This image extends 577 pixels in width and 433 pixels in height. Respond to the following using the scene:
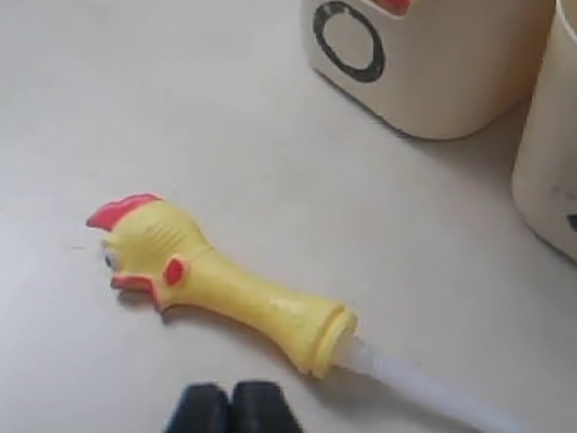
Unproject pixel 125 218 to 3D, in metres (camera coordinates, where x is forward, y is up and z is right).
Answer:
(0.483, -0.001, -0.094)

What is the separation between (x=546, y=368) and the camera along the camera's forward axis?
46.2cm

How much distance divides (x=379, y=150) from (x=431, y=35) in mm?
104

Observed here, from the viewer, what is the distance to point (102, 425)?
0.43 metres

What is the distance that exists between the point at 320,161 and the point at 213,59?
12.3 cm

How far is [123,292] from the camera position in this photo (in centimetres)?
48.3

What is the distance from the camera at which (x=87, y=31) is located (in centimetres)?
62.8

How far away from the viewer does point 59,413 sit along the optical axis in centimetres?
43.7

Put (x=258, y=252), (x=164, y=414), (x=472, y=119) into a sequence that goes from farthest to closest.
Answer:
1. (x=472, y=119)
2. (x=258, y=252)
3. (x=164, y=414)

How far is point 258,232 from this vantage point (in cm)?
51.3

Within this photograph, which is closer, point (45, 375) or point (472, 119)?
point (45, 375)

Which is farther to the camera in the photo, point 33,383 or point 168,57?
point 168,57

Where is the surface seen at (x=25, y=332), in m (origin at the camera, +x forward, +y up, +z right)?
(0.466, -0.064, -0.147)

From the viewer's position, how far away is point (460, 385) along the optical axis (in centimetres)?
45.4

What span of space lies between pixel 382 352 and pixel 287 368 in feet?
0.17

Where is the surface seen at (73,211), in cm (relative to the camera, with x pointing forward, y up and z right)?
(52.1, 0.3, -13.4)

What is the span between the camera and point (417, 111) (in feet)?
1.73

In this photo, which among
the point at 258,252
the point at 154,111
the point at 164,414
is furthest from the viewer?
the point at 154,111

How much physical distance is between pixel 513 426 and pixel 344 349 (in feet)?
0.30

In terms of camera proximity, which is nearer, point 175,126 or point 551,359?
point 551,359

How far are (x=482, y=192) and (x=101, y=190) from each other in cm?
23.8

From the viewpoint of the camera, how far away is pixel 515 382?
0.46 m

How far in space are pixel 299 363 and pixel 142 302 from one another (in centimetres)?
10.2
